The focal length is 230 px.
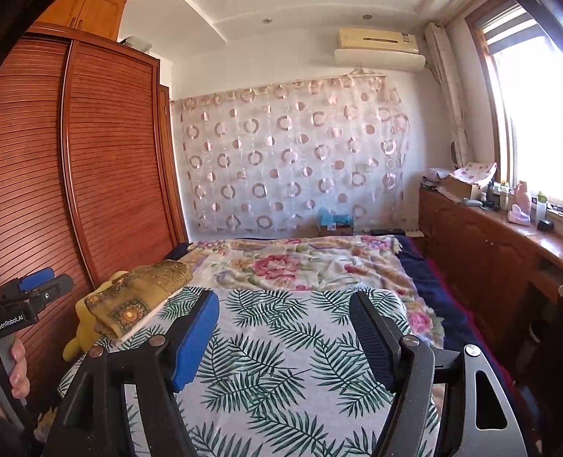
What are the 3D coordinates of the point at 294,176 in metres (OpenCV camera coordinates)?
(0.116, -0.481, 2.116)

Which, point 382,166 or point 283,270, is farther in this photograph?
point 382,166

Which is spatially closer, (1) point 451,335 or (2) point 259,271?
(1) point 451,335

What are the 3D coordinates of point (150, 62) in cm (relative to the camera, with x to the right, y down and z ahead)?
(-83.0, -105.9, 100.5)

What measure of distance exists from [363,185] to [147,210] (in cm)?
177.0

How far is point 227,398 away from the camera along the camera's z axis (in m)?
0.281

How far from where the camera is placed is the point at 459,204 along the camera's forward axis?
131.0 centimetres

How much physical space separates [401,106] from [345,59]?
67.1 centimetres

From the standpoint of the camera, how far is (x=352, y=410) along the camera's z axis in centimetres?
24.1

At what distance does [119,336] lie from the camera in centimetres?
37.9

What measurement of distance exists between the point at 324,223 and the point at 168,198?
1.325m

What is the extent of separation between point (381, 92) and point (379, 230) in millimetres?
1324

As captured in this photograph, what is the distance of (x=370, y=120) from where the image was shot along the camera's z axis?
184.3cm

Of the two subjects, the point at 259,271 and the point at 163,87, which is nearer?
the point at 259,271

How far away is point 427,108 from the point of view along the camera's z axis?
67.46 inches

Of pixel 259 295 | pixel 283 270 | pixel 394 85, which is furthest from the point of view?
pixel 394 85

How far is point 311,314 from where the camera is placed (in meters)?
0.463

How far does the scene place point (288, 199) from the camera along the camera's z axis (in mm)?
2185

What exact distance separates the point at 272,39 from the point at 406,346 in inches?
100.26

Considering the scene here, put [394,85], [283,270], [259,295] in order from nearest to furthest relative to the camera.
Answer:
1. [259,295]
2. [283,270]
3. [394,85]

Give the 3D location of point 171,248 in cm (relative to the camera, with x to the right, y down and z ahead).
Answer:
(-70.9, 12.2, 138.5)

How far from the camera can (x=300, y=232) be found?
7.412 feet

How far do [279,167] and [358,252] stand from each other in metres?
1.178
